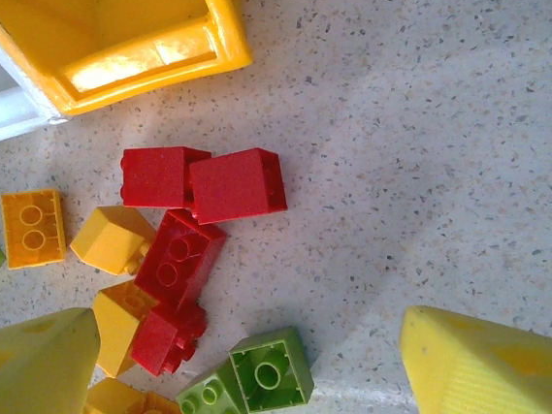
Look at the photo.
- If the image were flipped top to bottom before planning, on which side, left or right, would the yellow container at (x=104, y=26) appear?
- Left.
- For the yellow container at (x=104, y=26) to come late in a sideways sweep across the picture, which side should the sweep start on, right or left?
- Right.
